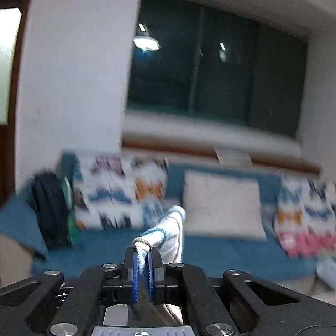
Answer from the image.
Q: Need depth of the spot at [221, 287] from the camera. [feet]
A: 0.3 feet
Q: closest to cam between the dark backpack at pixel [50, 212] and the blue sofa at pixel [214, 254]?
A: the dark backpack
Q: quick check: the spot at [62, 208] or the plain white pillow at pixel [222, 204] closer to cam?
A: the spot at [62, 208]
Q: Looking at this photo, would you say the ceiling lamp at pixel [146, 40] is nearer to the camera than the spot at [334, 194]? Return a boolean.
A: false
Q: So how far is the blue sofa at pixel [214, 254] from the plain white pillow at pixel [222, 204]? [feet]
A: 1.4 feet
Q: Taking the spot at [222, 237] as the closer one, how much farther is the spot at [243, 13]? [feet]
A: 2.6 feet
